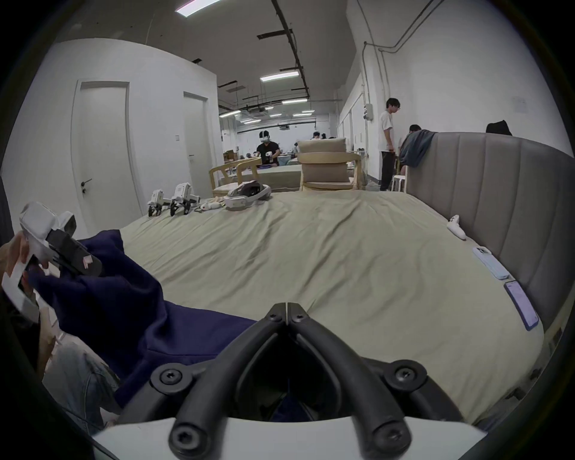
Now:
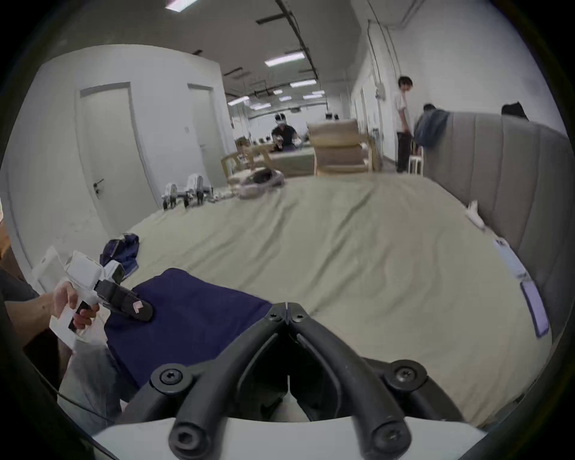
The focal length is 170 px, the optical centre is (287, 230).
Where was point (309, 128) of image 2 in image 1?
[299, 145]
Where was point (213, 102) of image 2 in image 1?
[206, 113]
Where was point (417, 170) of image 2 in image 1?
[400, 188]
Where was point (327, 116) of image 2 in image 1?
[315, 134]
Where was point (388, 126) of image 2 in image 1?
[374, 146]
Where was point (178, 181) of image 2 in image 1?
[165, 189]
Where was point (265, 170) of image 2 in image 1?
[253, 183]
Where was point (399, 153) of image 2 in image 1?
[383, 172]
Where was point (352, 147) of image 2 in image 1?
[339, 165]
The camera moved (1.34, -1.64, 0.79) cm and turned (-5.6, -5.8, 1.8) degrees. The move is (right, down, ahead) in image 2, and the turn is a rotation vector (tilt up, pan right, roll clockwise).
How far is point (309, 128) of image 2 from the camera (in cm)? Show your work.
Same point in image 1: (299, 145)
Lens distortion: too large to triangulate
Depth by eye: about 122.4 cm
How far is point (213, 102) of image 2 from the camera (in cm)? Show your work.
Same point in image 1: (206, 113)
Lens distortion: too large to triangulate
Depth by eye: about 279.2 cm
